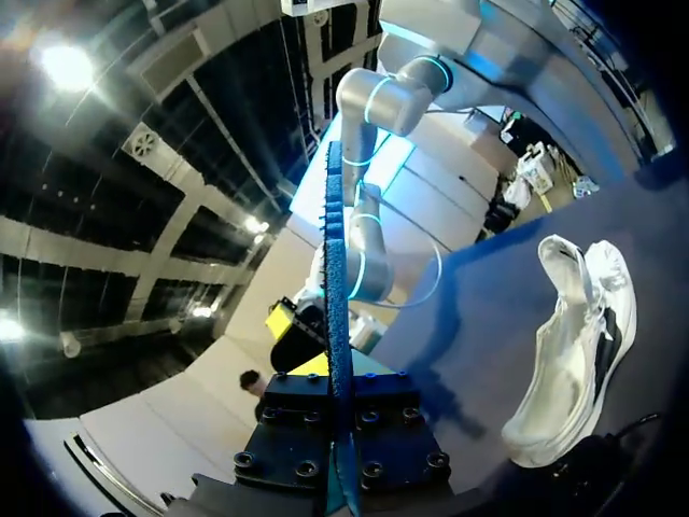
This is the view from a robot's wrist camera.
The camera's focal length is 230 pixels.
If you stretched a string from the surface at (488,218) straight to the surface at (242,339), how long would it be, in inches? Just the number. 126.1
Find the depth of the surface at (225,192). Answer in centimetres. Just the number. 412.8
